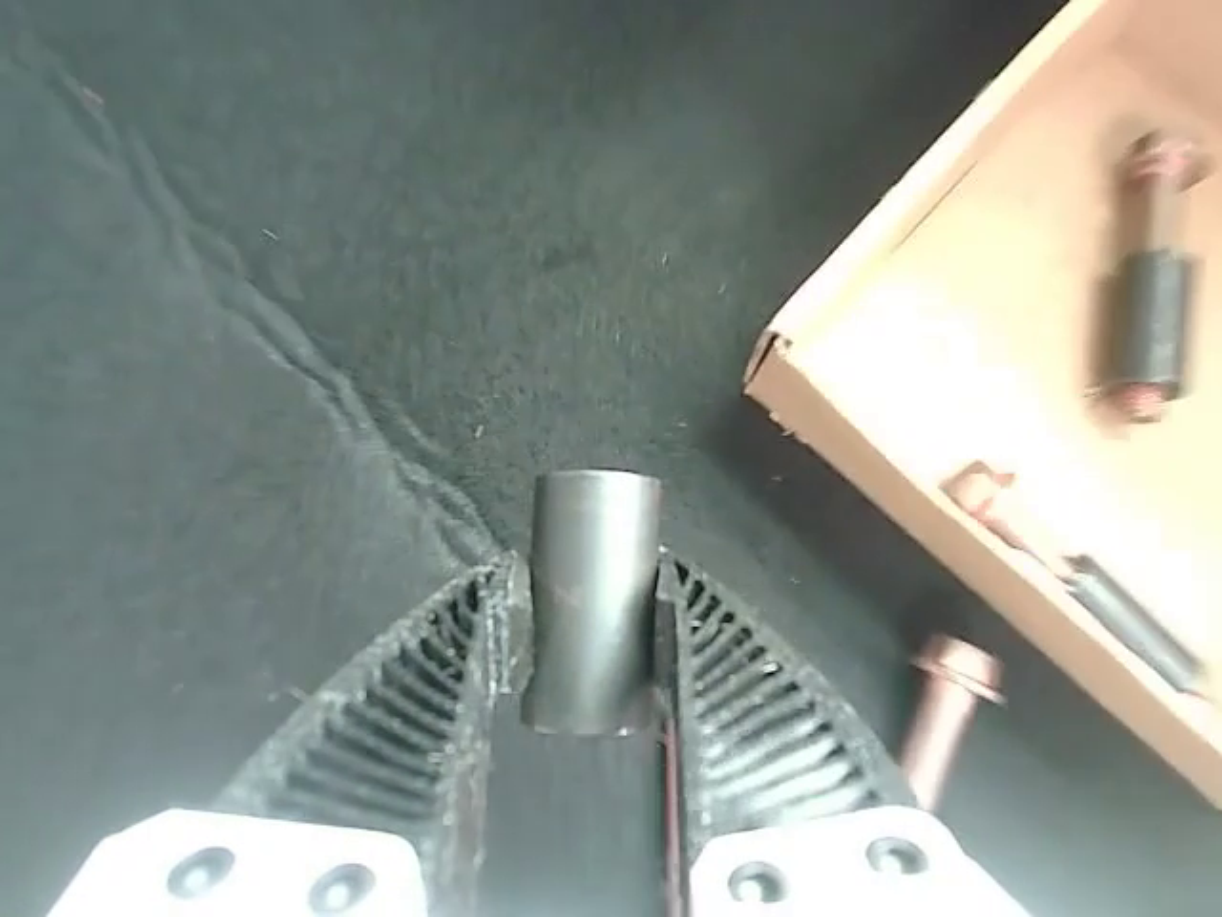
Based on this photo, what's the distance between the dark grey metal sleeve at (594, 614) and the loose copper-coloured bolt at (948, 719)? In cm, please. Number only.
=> 12.7
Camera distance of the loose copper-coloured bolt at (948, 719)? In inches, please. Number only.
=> 8.3
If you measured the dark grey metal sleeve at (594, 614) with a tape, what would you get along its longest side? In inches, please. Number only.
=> 1.5
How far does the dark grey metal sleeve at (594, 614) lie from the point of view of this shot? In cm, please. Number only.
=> 12.5
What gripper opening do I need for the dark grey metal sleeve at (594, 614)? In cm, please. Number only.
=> 1.8
